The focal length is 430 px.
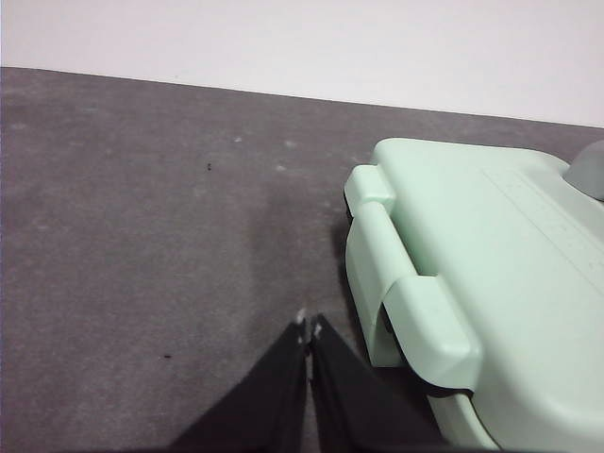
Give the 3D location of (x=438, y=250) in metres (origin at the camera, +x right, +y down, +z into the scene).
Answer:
(0.068, 0.012, 0.226)

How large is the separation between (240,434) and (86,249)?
0.936 feet

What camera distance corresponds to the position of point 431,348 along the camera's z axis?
180mm

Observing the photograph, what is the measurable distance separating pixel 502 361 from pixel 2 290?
28.5 cm

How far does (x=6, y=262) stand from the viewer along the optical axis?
0.945 feet

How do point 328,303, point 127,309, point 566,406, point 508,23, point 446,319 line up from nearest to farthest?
point 566,406 → point 446,319 → point 127,309 → point 328,303 → point 508,23

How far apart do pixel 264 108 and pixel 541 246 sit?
0.474m

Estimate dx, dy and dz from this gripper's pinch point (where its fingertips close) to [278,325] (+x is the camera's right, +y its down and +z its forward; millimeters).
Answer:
(-21, 34, 155)

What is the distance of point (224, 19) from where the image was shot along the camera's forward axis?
61.1cm

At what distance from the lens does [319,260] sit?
1.120ft

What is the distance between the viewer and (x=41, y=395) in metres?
0.216

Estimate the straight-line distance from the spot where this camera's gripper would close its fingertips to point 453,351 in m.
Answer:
0.083

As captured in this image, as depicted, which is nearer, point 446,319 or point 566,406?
point 566,406

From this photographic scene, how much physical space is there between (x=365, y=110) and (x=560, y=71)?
0.344 m

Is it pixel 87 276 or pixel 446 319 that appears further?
pixel 87 276

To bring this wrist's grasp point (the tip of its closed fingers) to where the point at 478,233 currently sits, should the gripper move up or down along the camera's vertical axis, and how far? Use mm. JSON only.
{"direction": "up", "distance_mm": 26}

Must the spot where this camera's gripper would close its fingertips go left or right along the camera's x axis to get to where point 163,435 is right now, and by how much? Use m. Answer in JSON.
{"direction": "left", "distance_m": 0.072}

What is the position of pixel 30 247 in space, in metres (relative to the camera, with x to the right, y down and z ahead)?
(-0.196, 0.015, 0.304)

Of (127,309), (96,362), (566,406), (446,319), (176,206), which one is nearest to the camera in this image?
(566,406)

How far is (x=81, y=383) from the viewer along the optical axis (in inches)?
8.88

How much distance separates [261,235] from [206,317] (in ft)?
0.332

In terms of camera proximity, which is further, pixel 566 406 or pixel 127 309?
pixel 127 309

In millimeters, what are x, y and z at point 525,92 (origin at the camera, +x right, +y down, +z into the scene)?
(371, -230, 739)

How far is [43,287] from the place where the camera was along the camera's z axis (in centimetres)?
27.5

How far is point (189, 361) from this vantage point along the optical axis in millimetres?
246

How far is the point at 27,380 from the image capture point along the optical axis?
0.729 ft

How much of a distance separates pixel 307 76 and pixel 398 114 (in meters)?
0.158
